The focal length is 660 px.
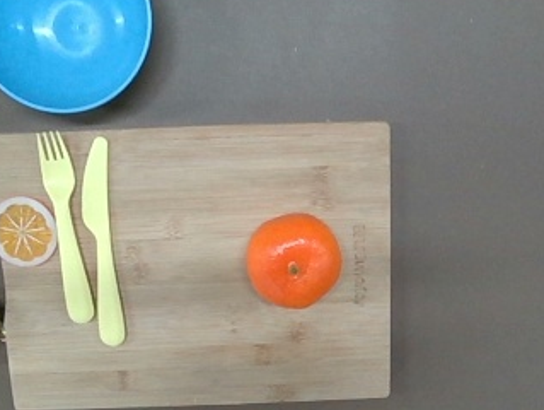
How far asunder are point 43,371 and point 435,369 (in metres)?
0.343

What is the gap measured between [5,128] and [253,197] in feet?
0.690

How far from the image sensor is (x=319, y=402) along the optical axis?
580mm

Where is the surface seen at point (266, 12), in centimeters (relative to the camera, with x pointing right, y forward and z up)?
(-0.4, 54.3, 15.3)

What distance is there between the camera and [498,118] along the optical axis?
0.556m

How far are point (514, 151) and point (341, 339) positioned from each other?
216 mm

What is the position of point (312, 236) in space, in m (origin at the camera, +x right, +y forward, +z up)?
(0.031, 0.501, -0.024)

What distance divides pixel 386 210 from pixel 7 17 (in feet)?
1.084

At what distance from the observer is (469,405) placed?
584 millimetres

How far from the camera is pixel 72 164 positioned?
0.536m

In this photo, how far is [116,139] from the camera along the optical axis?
538 millimetres

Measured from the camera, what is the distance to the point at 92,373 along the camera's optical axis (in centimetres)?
56.1

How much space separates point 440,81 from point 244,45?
16.4cm

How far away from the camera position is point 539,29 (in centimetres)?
54.9

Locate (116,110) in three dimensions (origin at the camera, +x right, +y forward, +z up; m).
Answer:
(-0.127, 0.550, 0.077)

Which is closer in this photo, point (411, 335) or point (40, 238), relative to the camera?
point (40, 238)

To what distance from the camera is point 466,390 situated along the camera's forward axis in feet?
1.910

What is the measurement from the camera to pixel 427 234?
0.566m

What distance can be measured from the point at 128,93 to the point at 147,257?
13.5cm
